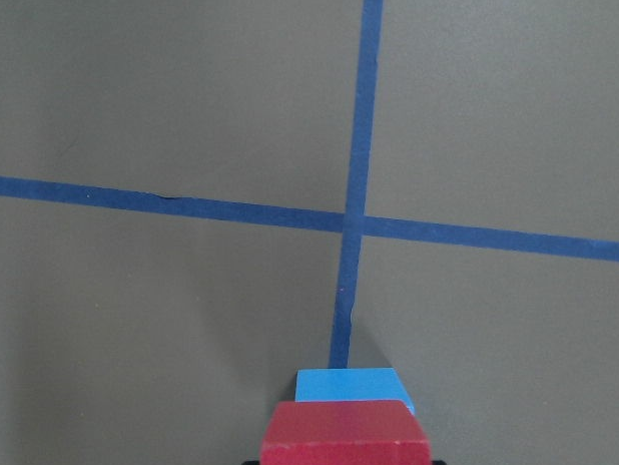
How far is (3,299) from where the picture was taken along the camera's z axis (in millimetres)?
242

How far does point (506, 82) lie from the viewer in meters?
0.23

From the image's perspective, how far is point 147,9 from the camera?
9.27 inches

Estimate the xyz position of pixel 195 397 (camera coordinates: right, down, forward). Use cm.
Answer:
(-5.9, 8.6, 24.3)

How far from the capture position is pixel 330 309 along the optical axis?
24.1cm

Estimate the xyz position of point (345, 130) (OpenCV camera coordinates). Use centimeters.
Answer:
(1.8, -5.2, 23.7)

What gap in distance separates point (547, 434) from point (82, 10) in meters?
0.33

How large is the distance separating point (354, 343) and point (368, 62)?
0.14m

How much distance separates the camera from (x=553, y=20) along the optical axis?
0.23 m

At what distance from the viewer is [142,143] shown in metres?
0.24

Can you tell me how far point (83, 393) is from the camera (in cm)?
24.4

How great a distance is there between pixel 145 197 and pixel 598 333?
0.800 feet

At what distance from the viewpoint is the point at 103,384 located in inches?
9.59

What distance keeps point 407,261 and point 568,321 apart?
8.9 centimetres
